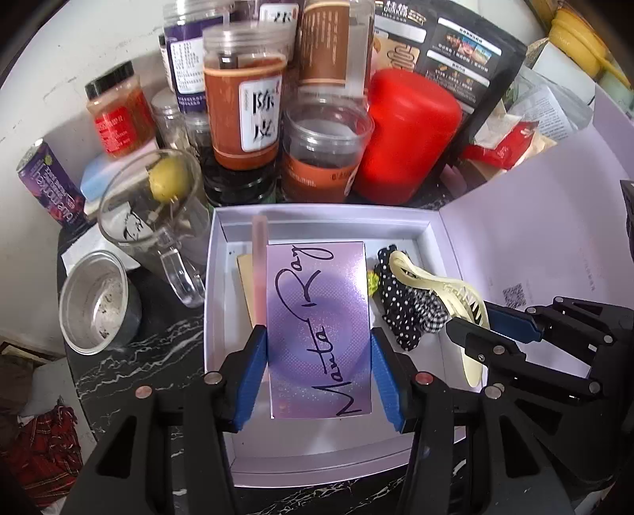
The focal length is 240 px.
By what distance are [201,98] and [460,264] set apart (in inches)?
11.00

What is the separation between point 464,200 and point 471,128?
147mm

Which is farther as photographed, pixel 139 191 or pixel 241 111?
pixel 139 191

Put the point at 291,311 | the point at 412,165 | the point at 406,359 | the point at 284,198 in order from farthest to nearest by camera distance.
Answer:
1. the point at 284,198
2. the point at 412,165
3. the point at 291,311
4. the point at 406,359

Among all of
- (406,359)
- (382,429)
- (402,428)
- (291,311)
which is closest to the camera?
(402,428)

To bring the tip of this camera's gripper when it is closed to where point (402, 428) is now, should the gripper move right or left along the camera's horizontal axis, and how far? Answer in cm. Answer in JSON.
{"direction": "right", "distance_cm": 2.8}

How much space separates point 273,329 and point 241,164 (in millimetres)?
139

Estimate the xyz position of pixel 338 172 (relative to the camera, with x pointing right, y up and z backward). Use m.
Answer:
(0.021, 0.089, -0.213)

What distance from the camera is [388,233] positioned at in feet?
0.846

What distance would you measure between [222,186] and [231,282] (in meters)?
0.091

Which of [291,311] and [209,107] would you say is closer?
[291,311]

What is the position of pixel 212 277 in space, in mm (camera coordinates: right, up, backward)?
(-82, -7, -180)

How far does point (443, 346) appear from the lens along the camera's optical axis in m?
0.221

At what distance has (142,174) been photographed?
183 mm

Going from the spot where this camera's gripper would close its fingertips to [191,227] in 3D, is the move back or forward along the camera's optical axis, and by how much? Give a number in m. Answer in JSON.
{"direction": "forward", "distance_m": 0.022}

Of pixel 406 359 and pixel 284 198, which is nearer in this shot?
pixel 406 359

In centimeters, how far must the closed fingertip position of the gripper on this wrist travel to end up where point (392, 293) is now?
11.2

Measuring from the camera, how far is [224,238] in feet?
0.742

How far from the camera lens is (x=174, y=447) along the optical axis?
152 mm

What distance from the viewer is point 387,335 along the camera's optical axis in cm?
22.2

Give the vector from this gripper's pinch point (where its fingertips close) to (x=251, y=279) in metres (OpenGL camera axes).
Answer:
(-0.051, 0.026, -0.058)

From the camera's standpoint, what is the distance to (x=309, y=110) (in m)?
0.170

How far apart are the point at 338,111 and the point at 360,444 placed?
0.295 metres

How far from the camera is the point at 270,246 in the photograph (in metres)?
0.119

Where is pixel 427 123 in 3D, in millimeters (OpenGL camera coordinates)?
(101, 132, -176)

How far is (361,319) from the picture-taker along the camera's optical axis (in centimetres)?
11.2

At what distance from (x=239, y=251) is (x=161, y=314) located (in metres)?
0.104
